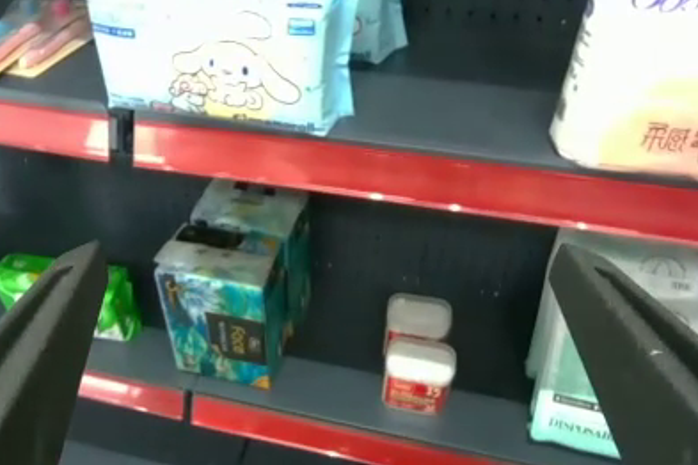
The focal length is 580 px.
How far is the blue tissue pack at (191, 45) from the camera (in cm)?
46.5
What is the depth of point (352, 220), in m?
0.840
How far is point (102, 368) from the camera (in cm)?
79.2
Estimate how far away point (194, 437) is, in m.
1.095
